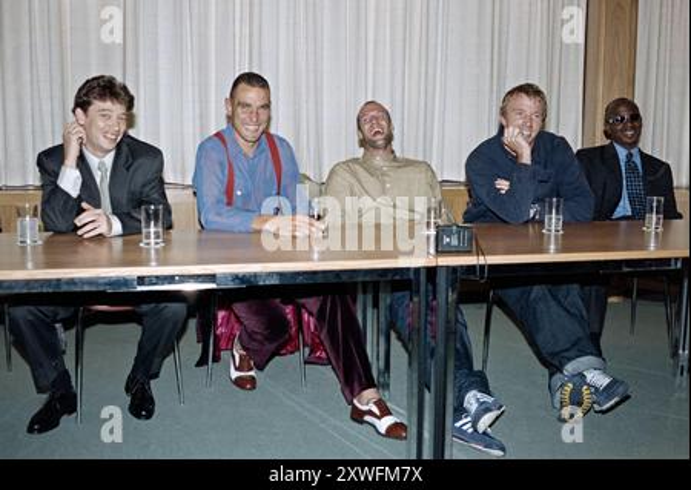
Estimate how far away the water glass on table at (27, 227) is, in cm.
221.1
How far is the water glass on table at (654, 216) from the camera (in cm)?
262.7
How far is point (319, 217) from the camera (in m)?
2.47
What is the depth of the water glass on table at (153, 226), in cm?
220.1
